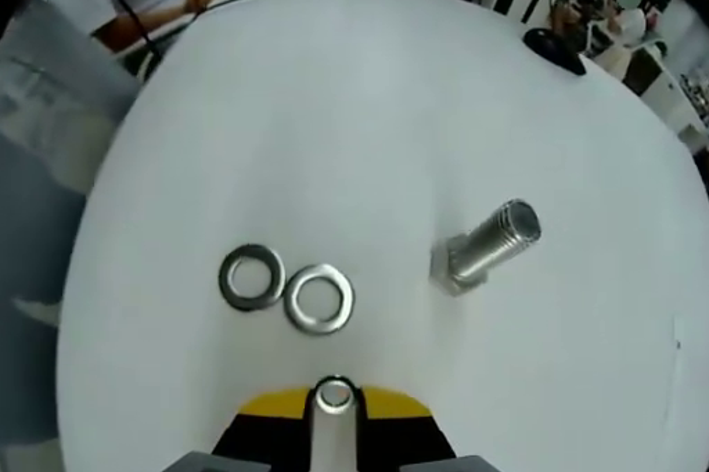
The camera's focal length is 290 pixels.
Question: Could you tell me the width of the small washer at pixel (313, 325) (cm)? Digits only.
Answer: 3.4

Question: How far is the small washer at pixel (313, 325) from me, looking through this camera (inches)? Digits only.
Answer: 5.5

